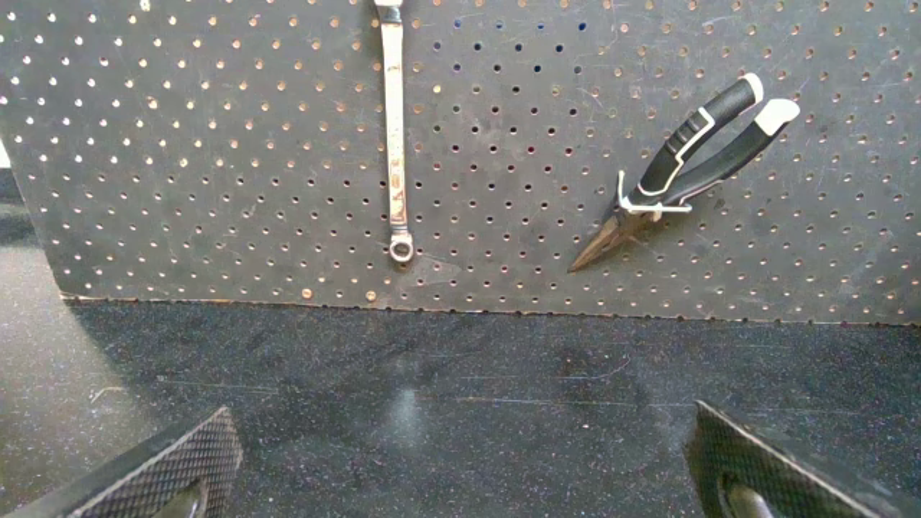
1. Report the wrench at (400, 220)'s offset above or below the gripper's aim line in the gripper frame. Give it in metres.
For the arm to point straight at the wrench at (400, 220), its up/down shift in the gripper's frame is 0.054 m down.
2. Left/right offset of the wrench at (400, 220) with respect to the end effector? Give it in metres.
Measured sideways from the fingers, the position of the wrench at (400, 220) is 0.053 m left.
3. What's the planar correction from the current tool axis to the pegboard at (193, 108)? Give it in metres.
Aligning the claw with the pegboard at (193, 108) in the gripper's own frame takes 0.195 m left and 0.025 m up.
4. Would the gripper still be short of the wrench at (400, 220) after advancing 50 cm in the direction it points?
no
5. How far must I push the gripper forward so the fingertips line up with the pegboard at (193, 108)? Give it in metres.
Counting only the direction the gripper points, the pegboard at (193, 108) is ahead of the jaw tips by 0.251 m.
